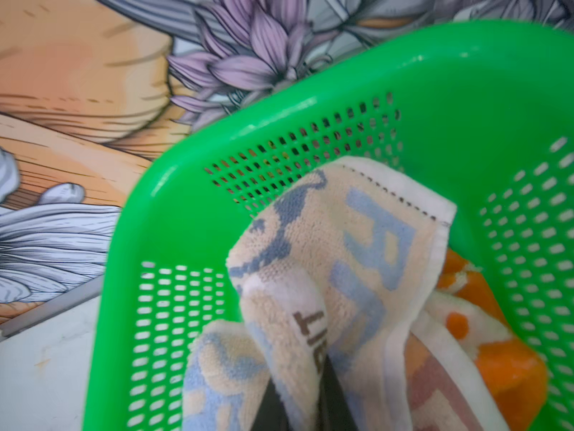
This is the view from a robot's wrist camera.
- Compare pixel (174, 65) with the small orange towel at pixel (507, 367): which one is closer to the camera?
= small orange towel at pixel (507, 367)
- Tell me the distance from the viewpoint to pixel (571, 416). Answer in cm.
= 10.1
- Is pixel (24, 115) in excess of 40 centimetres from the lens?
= No.
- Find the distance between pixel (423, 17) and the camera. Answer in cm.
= 14.6
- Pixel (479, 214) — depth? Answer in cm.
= 14.9
